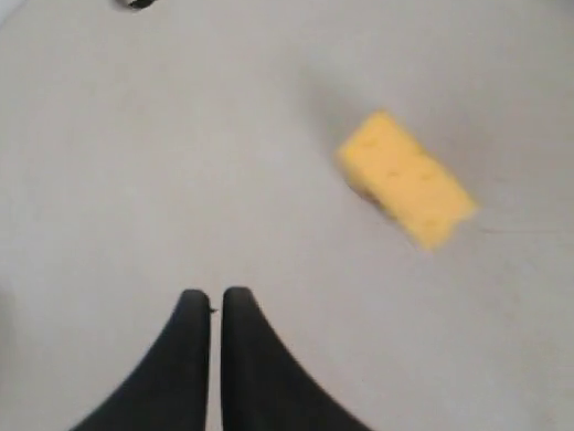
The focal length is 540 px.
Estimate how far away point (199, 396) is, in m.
0.076
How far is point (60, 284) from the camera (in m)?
0.446
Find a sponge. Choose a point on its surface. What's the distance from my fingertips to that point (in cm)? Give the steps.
Where the fingertips would meet: pixel (216, 327), depth ≈ 12.0 cm
Sponge: pixel (389, 168), depth ≈ 28.0 cm
Forward = object depth − fingertip depth = 28.0 − 12.0 = 16.0 cm
Right of the fingertips ≈ 8.8 cm
Down from the fingertips ≈ -3.9 cm
Distance = √(forward² + right² + down²) = √(16.0² + 8.8² + (-3.9)²) = 18.7 cm
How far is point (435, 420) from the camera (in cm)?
24.6
